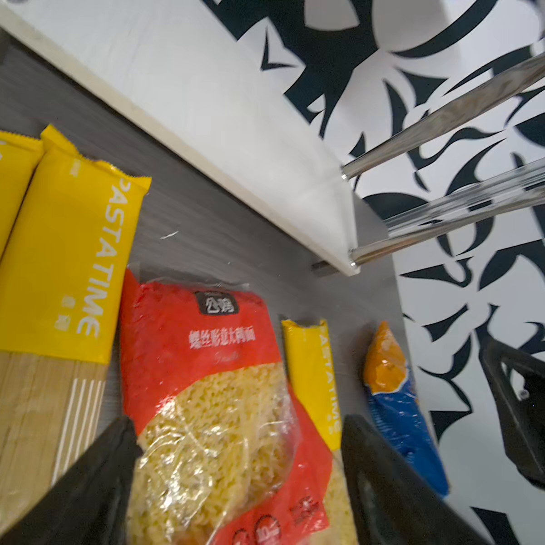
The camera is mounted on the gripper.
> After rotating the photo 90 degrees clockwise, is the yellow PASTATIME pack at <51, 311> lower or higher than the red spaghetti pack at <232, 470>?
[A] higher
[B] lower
[A] higher
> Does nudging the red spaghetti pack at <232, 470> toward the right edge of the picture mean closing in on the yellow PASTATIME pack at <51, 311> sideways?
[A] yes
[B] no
[B] no
